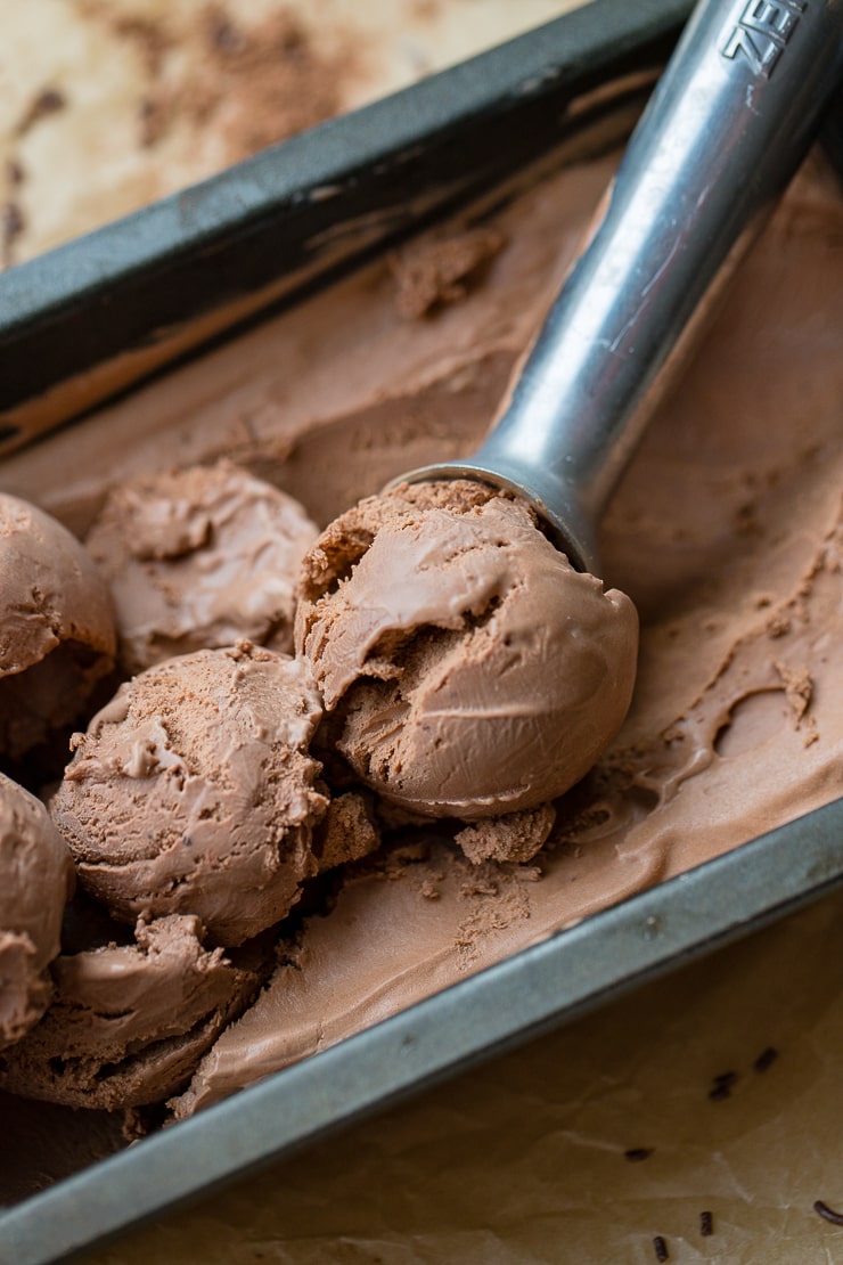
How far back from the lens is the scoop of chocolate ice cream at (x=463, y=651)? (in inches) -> 10.5 in
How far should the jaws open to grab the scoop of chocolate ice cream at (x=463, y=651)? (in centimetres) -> 5.4 cm
